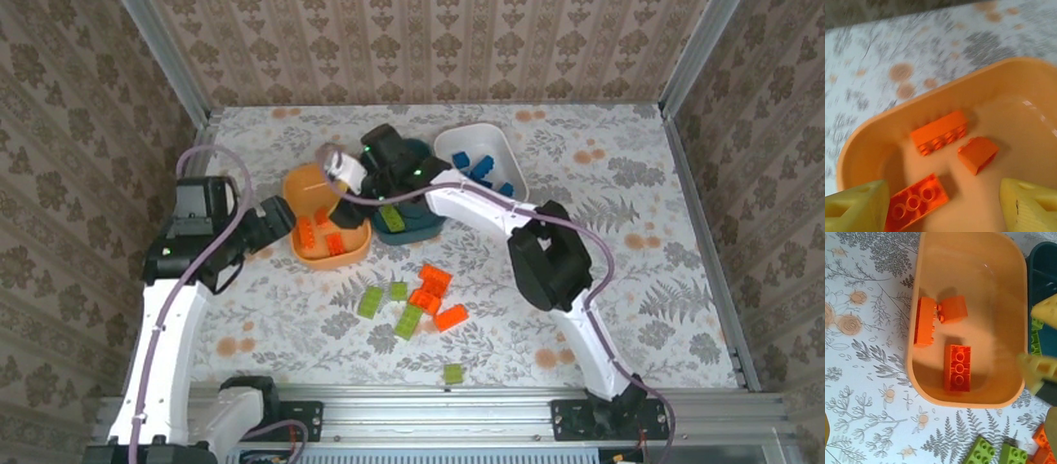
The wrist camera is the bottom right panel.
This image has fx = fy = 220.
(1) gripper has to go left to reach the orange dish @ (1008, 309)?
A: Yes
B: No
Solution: B
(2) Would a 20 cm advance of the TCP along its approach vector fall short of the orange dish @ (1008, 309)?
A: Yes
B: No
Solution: A
